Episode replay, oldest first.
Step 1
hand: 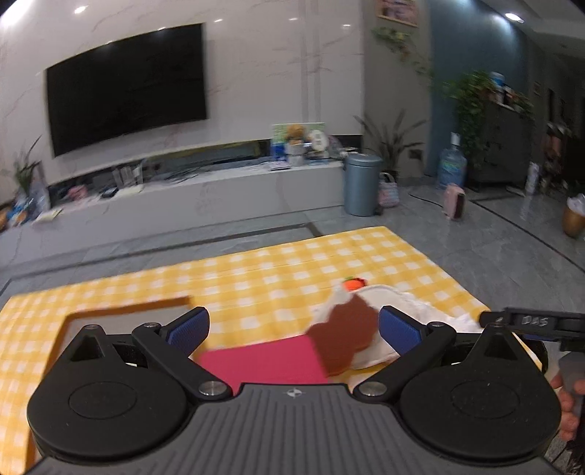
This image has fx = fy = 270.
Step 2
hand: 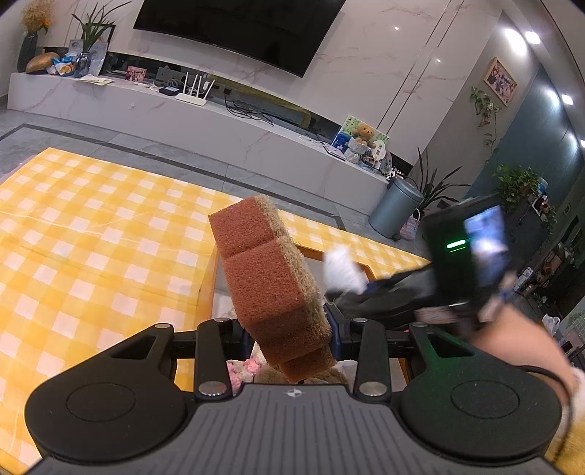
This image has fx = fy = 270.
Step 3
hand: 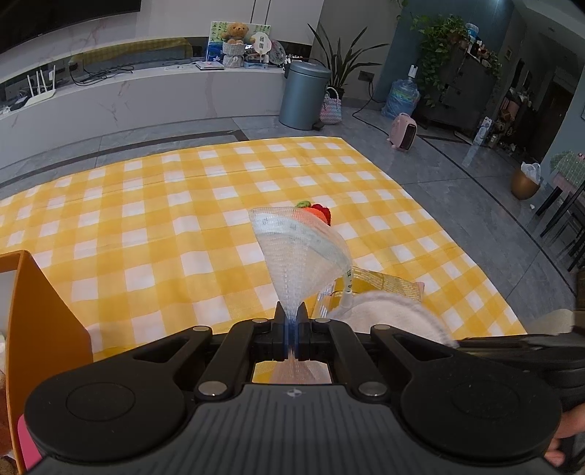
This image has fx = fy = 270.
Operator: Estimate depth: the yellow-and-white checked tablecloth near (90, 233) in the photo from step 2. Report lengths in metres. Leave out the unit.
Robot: 0.33
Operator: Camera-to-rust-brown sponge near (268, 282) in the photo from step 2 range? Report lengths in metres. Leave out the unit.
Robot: 0.10
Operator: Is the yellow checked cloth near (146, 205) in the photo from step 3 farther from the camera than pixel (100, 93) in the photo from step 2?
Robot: No
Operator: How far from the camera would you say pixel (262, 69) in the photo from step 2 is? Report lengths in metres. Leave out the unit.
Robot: 1.52
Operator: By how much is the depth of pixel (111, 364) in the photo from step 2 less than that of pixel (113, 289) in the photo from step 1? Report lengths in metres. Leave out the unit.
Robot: 0.46
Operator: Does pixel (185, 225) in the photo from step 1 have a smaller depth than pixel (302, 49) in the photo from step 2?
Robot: No
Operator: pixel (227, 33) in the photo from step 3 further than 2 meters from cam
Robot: No
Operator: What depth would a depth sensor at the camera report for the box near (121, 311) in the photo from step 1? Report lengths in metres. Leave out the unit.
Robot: 0.32
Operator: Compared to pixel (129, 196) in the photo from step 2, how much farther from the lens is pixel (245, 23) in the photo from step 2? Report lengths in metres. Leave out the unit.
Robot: 0.79
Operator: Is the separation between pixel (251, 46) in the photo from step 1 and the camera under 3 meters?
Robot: Yes
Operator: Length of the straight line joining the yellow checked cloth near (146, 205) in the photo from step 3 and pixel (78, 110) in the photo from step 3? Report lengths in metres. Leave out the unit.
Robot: 1.32
